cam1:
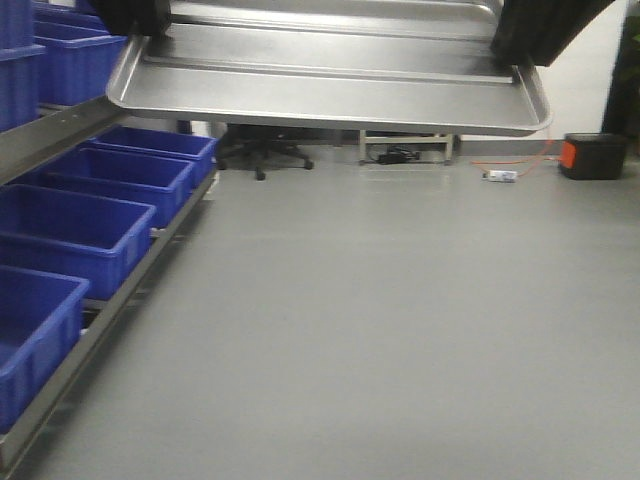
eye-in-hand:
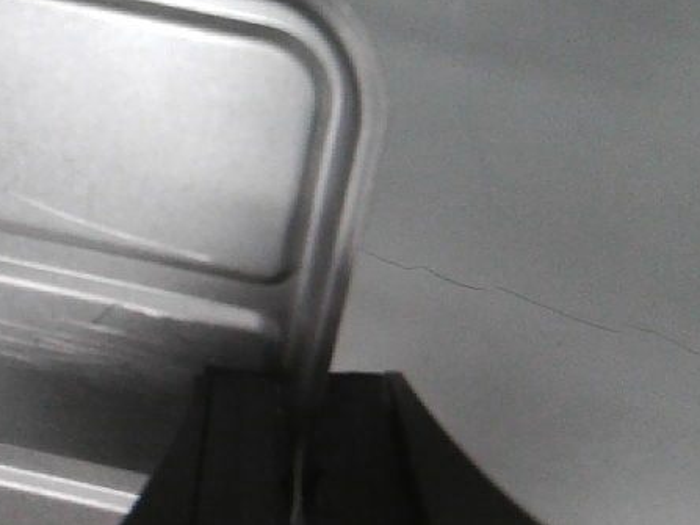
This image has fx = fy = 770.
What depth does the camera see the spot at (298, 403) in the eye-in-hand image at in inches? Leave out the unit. 4.4
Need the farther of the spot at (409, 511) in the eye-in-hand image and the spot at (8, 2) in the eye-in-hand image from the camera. spot at (8, 2) in the eye-in-hand image
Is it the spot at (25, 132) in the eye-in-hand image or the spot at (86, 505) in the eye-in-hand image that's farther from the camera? spot at (86, 505) in the eye-in-hand image
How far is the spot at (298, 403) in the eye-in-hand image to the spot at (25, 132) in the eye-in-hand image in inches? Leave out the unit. 2.3
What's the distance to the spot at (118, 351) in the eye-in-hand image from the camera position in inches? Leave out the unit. 4.8
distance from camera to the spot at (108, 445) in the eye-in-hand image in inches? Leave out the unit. 5.1
